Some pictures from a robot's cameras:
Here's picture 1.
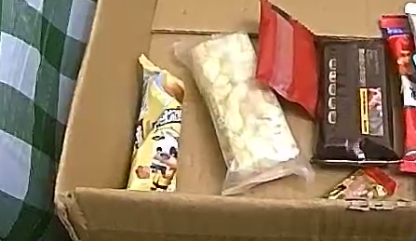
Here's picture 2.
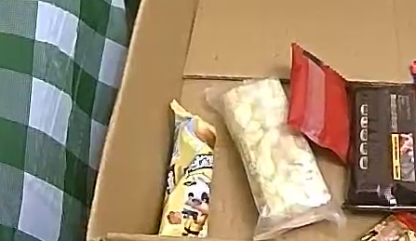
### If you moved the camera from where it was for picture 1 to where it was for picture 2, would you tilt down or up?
up

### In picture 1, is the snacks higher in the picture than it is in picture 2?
yes

